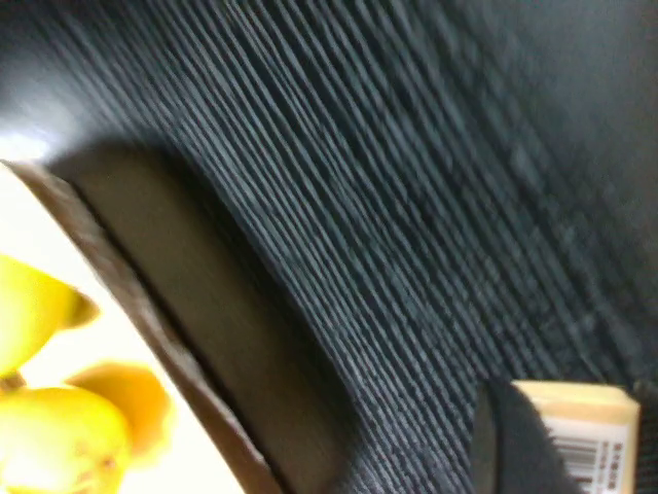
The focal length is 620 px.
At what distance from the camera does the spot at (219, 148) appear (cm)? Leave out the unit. 20.7
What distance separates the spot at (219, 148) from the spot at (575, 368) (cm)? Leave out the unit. 13.8
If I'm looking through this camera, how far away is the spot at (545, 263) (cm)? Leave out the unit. 19.8
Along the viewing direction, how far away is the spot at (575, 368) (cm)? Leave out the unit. 20.4
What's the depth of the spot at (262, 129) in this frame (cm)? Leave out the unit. 20.3
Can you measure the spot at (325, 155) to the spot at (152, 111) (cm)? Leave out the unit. 6.0
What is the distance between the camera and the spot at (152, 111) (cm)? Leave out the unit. 20.8
